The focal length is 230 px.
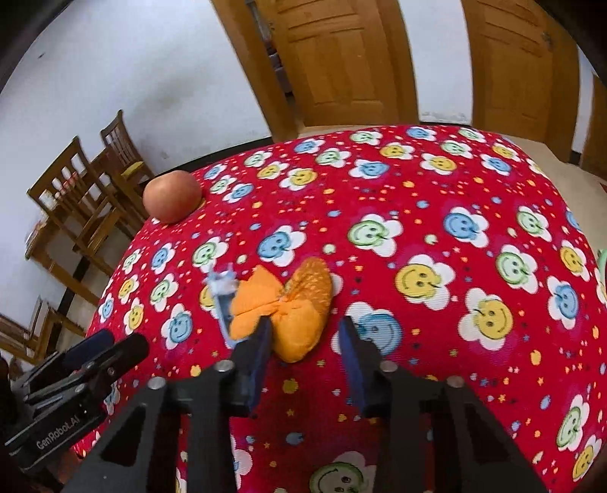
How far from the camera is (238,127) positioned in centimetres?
141.0

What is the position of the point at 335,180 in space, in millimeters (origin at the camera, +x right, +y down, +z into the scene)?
(30, -78, 209)

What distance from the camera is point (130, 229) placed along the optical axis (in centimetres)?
144.5

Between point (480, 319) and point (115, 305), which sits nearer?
point (480, 319)

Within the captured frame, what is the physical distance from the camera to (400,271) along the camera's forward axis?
0.137 metres

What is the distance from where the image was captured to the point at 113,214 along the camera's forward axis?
1.016 m

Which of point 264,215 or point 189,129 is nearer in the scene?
point 264,215

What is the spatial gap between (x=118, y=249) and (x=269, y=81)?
1.728 meters

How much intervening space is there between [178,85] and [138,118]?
58.2 cm

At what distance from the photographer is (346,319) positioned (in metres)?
0.113

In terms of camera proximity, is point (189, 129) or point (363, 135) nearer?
point (363, 135)

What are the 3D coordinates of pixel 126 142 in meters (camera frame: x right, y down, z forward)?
(-1.321, -0.896, 1.171)

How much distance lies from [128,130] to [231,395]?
246.5 cm

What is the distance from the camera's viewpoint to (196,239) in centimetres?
22.1

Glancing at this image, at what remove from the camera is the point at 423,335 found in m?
0.110

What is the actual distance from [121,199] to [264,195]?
1.500m

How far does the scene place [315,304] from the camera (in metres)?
0.118
